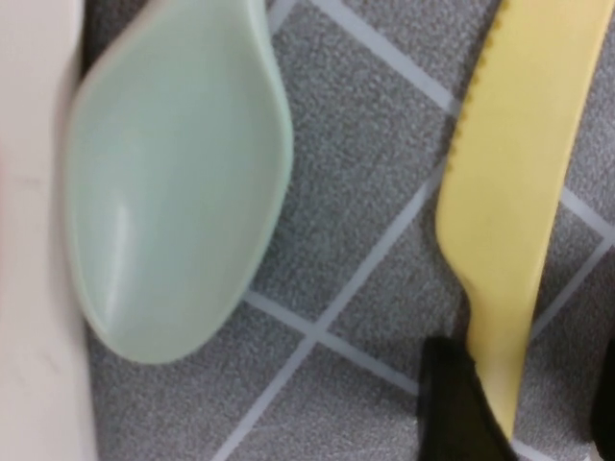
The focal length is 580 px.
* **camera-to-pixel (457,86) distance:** 3.8 inches
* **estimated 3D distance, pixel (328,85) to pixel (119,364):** 2.4 inches
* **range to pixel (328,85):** 3.7 inches
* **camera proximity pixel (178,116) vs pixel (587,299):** Pixel (178,116)
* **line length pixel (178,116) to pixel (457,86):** 1.8 inches
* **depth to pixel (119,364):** 4.1 inches
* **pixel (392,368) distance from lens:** 4.5 inches
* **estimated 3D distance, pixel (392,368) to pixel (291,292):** 1.1 inches
